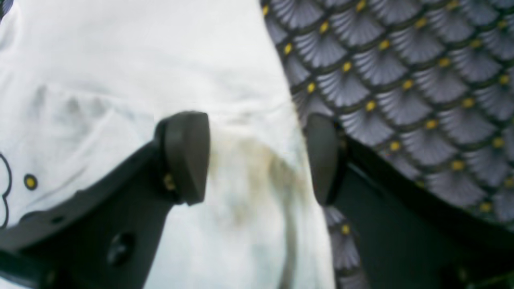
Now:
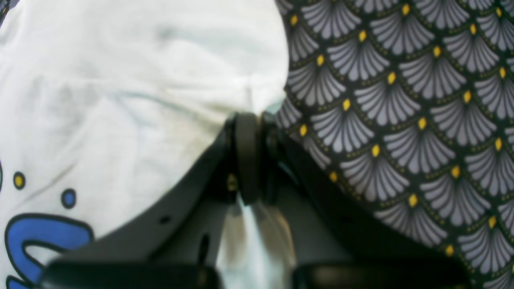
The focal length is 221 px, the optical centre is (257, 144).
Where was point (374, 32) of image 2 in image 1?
[359, 64]
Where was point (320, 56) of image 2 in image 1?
[311, 84]
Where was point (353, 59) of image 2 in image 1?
[339, 88]
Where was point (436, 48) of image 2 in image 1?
[409, 82]
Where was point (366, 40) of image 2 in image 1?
[351, 71]
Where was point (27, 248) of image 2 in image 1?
hidden
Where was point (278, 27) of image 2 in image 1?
[275, 55]
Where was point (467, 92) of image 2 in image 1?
[430, 122]
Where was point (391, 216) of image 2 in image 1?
hidden
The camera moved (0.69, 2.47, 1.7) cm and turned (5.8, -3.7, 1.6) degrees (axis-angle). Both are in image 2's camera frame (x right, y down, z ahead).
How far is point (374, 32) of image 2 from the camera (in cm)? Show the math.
Same point in image 1: (359, 64)
Lens distortion: small
Corrected for the turn = (359, 64) rotated by (-5.8, 3.7, -1.6) degrees = (371, 83)
Parallax in y = 83 - 32 = 51 px
Pixels from centre = 83 - 144 = -61 px
Depth = (focal length * move down - pixels from centre * move ahead) / parallax = (221 * 2.47 - (-61) * 1.7) / 51 = (545.87 - (-103.7)) / 51 = 649.57 / 51 = 12.7 cm
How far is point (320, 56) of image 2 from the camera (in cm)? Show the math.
Same point in image 1: (311, 84)
Lens distortion: small
Corrected for the turn = (311, 84) rotated by (-5.8, 3.7, -1.6) degrees = (324, 105)
Parallax in y = 105 - 56 = 49 px
Pixels from centre = 105 - 144 = -39 px
Depth = (focal length * move down - pixels from centre * move ahead) / parallax = (221 * 2.47 - (-39) * 1.7) / 49 = (545.87 - (-66.3)) / 49 = 612.17 / 49 = 12.5 cm
